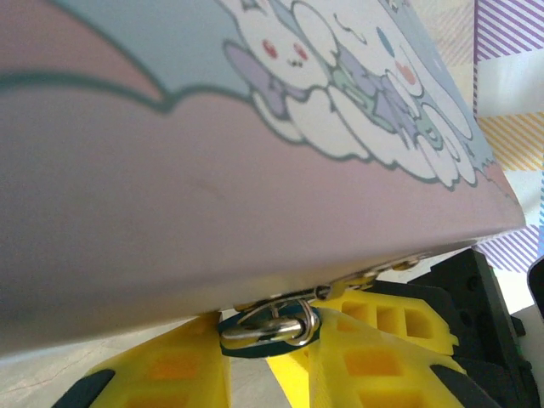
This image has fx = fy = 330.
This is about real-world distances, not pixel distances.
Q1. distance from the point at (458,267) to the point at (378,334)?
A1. about 3.9 inches

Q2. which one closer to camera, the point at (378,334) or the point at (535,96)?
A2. the point at (378,334)

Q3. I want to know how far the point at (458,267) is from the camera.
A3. about 6.0 inches

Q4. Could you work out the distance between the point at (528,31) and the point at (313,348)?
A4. about 24.1 inches

